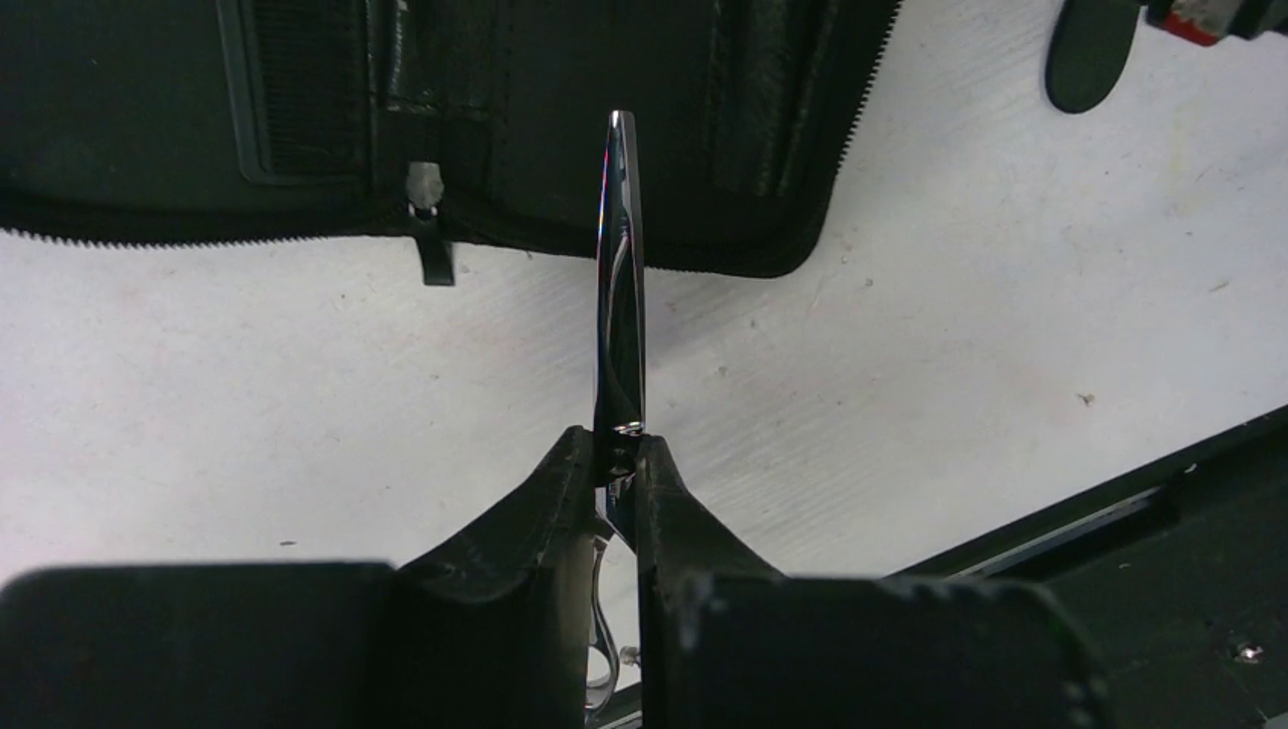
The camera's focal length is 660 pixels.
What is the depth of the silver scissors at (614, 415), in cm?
13.5
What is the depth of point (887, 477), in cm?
22.8
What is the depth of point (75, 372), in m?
0.20
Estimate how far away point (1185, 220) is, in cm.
19.6
